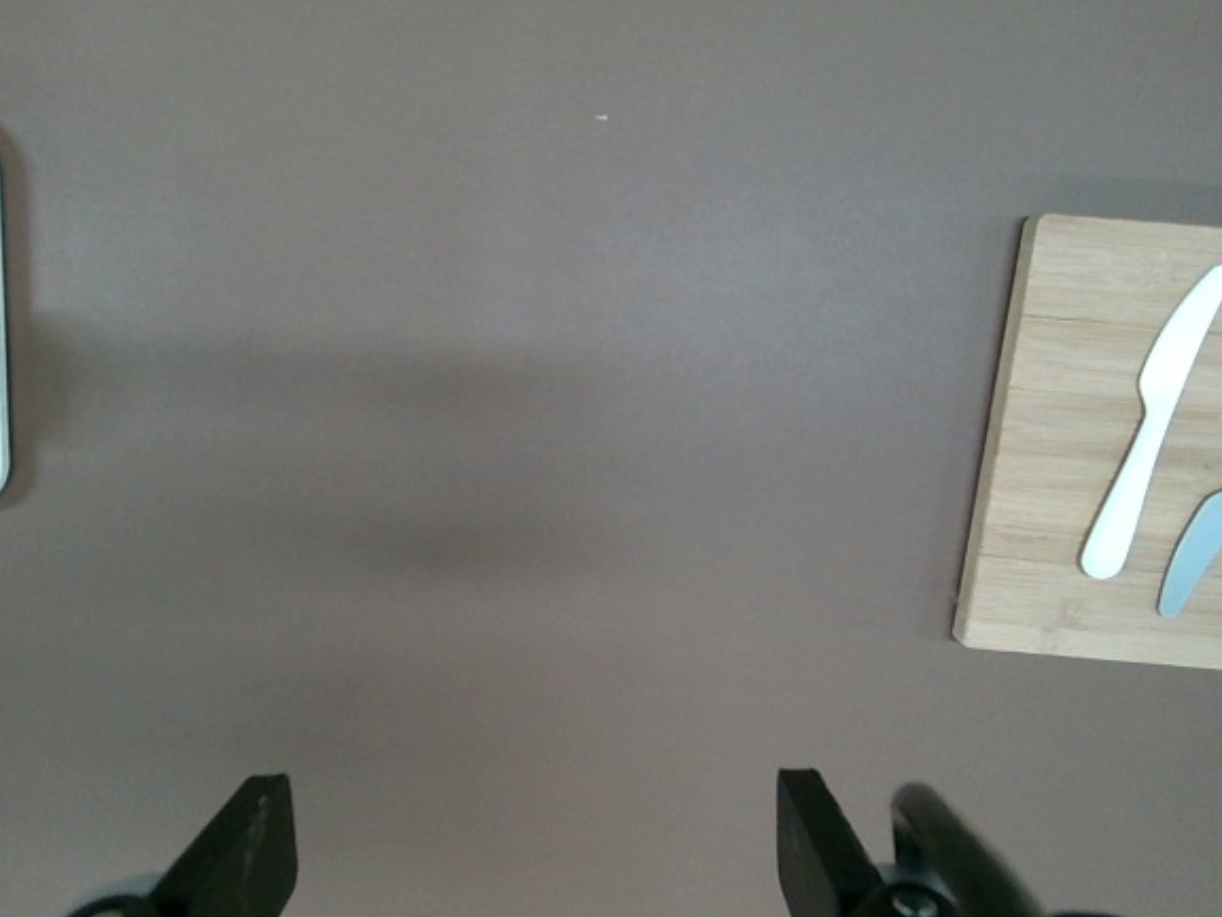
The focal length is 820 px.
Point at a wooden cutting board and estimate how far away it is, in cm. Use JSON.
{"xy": [1100, 285], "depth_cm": 42.6}
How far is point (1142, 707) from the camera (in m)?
0.483
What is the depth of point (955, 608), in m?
0.474
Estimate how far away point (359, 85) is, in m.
0.428
